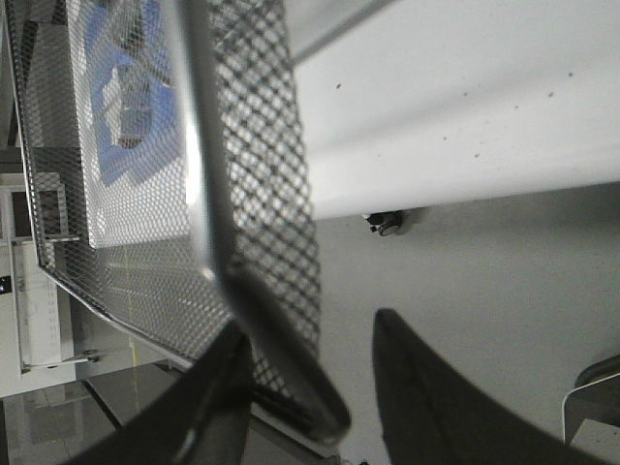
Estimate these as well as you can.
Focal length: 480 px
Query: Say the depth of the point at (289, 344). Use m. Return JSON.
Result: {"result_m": 0.073}
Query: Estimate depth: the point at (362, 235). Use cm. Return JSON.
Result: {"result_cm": 140.0}
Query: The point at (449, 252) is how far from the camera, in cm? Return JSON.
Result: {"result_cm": 114.2}
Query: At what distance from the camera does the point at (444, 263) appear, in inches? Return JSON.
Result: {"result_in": 45.6}
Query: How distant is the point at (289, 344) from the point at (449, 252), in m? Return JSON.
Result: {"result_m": 1.123}
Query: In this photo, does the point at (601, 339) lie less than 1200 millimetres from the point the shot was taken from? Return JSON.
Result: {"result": true}
